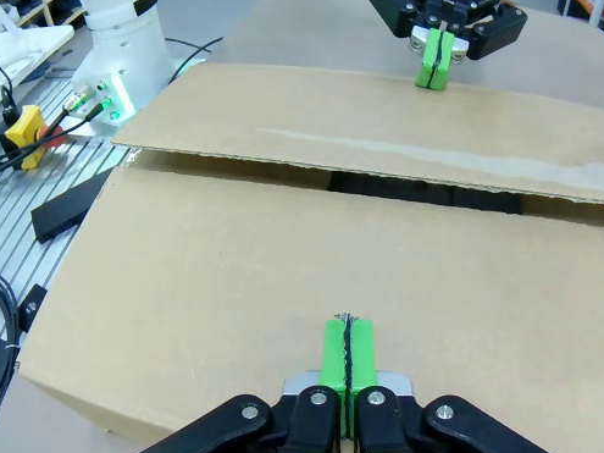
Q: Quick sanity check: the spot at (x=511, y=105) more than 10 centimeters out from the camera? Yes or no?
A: yes
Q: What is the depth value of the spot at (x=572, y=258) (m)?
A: about 0.175 meters
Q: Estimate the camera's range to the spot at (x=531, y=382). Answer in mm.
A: about 141 millimeters
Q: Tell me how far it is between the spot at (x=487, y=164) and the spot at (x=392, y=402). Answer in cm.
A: about 16.2 centimeters
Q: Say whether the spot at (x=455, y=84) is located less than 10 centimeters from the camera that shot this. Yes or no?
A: no
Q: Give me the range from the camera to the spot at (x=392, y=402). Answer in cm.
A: about 9.6 centimeters
